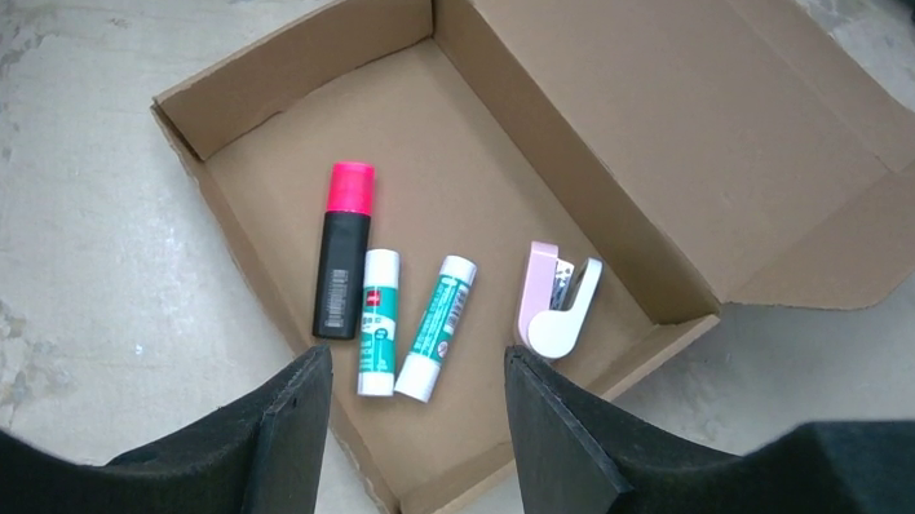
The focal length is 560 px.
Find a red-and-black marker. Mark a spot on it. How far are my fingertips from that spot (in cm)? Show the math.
Where the fingertips would meet: pixel (419, 343), depth ≈ 14.8 cm
Red-and-black marker: pixel (345, 235), depth ≈ 32.5 cm
Forward = object depth - fingertip depth = 32.5 - 14.8 = 17.7 cm
Right of the fingertips ≈ -4.5 cm
Down from the fingertips ≈ -3.1 cm
Straight-line distance = sqrt(forward^2 + right^2 + down^2) = sqrt(17.7^2 + (-4.5)^2 + (-3.1)^2) = 18.5 cm
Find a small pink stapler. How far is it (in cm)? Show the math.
Position in the image: (551, 319)
Opposite edges: (521, 293), (587, 312)
Apparent span = sqrt((587 - 521)^2 + (312 - 293)^2) = 69 px
Physical span ≈ 3.7 cm
Depth = focal length * physical span / apparent span = 560 * 3.7 / 69 = 30.0 cm
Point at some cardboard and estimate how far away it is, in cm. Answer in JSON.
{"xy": [592, 97], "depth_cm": 31.7}
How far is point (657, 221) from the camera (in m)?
0.289
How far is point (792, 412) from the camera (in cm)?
31.7
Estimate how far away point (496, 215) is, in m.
0.350
